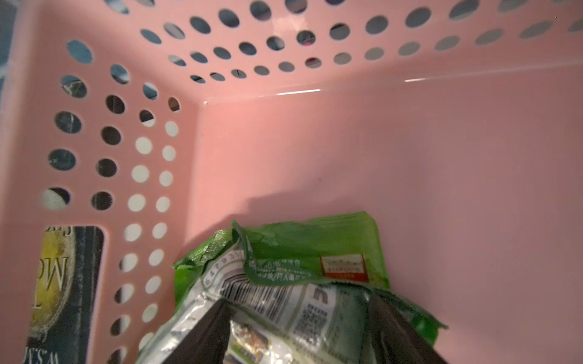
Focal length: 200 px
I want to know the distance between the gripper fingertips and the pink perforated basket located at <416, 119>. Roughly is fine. 11 cm
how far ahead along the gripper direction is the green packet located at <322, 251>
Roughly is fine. 2 cm
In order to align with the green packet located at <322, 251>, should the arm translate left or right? right
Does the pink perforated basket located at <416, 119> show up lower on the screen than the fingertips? no
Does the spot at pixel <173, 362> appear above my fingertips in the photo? no
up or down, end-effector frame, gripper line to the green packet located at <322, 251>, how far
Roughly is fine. 1 cm up
